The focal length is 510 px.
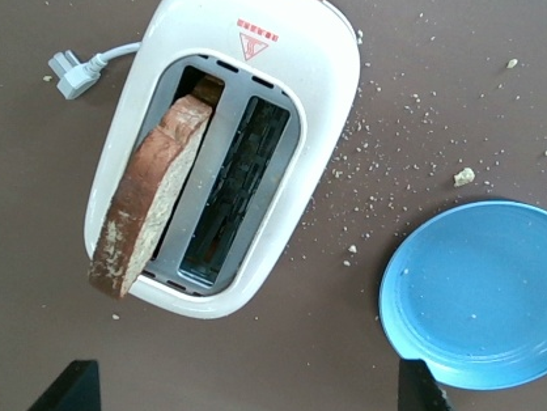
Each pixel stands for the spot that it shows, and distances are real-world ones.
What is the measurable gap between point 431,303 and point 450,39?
0.247 metres

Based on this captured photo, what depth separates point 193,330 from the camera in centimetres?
54.3

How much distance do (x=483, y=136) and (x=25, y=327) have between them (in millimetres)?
511

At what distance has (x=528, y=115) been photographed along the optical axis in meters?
0.426

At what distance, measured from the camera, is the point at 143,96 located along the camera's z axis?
294 mm

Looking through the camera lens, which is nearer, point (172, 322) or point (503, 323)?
point (503, 323)

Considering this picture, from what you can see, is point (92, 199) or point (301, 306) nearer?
point (92, 199)

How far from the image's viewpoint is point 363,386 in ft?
1.788

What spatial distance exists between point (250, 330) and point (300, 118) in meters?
0.307

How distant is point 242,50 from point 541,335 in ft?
1.340

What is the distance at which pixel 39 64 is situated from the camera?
456 mm

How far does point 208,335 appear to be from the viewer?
0.543 metres

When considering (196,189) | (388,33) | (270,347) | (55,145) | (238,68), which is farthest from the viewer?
(270,347)

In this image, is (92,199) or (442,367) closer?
(92,199)

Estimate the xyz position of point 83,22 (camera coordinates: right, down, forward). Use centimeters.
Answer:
(-16.7, -16.1, 43.9)

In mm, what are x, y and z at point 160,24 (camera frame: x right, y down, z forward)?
(-63, -101, 279)

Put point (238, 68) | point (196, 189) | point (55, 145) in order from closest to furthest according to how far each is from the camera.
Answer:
point (238, 68) < point (196, 189) < point (55, 145)

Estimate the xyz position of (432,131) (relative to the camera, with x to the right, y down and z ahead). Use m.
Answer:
(0.140, -0.065, 0.441)

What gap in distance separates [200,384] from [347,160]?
299mm

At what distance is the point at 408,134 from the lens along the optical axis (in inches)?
17.46

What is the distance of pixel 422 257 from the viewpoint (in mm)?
477

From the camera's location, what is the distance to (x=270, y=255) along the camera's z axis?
0.325 m

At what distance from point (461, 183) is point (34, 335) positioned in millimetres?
476
